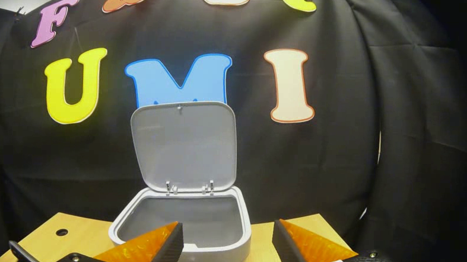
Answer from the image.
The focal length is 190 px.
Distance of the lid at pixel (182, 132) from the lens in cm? 33.2 cm
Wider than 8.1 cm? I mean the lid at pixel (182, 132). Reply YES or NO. YES
